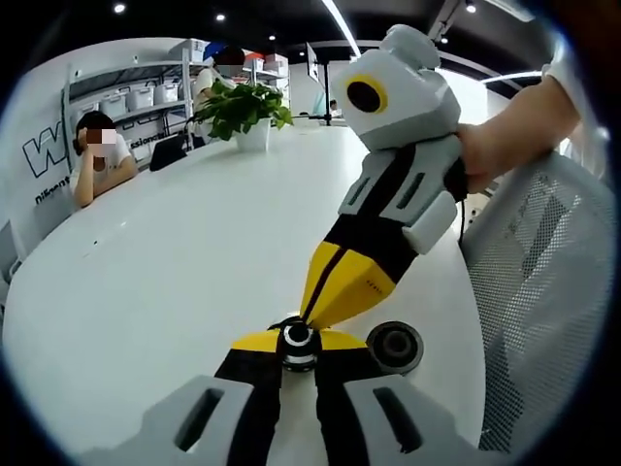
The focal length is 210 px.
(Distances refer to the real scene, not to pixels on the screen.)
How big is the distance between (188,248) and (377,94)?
10.27 inches

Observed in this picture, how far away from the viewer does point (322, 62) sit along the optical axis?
1516mm

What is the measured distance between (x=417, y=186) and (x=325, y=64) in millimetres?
2244

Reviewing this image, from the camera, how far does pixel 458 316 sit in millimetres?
139

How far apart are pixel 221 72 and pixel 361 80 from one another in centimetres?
164.4

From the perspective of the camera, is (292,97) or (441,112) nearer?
(441,112)

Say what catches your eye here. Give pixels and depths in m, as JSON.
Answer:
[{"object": "small metal wheel", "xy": [298, 340], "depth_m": 0.122}]

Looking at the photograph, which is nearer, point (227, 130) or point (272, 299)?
point (272, 299)

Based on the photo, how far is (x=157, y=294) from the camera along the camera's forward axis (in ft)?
0.558

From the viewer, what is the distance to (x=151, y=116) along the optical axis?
175.2cm

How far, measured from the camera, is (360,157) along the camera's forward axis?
59.7 cm

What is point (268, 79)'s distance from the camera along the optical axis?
11.282 feet

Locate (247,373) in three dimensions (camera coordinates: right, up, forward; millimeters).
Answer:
(-23, -53, 65)

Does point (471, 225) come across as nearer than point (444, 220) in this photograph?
No

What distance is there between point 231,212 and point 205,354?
23.3 cm

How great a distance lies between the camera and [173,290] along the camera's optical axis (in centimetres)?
17.7

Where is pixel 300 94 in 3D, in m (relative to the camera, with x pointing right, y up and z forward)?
(-0.179, 3.837, 4.570)

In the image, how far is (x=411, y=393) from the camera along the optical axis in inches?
1.82
